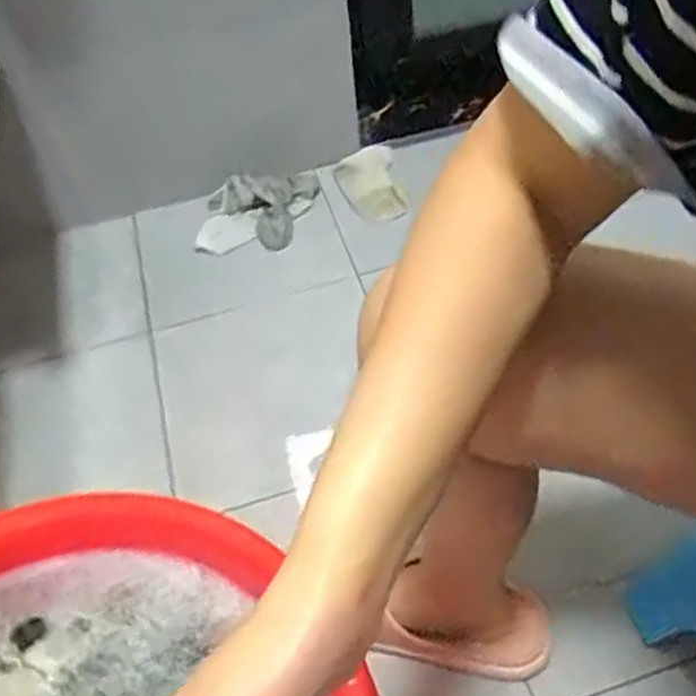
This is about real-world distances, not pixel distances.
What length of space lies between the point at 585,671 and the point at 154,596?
15.75 inches

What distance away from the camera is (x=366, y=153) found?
3.830 ft

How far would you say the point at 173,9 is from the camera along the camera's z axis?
1.101 m

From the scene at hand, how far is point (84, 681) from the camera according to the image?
0.611 m

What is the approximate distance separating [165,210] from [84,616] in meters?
0.668

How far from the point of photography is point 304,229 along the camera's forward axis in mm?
1089

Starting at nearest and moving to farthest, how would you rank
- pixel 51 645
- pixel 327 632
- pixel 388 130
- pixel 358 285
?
pixel 327 632
pixel 51 645
pixel 358 285
pixel 388 130

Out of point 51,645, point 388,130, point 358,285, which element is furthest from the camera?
point 388,130

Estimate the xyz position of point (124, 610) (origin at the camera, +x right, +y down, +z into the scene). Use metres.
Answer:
(-0.192, 0.226, 0.644)

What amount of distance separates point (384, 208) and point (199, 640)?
67.2 cm

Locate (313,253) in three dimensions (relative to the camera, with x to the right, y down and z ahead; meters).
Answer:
(-0.050, -0.137, 1.063)

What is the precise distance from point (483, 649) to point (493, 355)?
1.547 ft

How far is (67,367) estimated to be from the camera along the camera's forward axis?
38.89 inches

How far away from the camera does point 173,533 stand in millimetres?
645

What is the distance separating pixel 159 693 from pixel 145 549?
0.117m

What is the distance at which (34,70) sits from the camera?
962mm

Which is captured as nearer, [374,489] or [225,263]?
[374,489]

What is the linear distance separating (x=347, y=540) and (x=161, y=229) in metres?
0.898

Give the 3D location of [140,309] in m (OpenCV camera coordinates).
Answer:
(-0.289, -0.055, 1.034)

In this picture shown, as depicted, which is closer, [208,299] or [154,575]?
[154,575]

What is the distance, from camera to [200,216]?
112.3cm

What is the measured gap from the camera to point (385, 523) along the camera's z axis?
30.1cm

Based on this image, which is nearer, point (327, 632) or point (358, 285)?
point (327, 632)
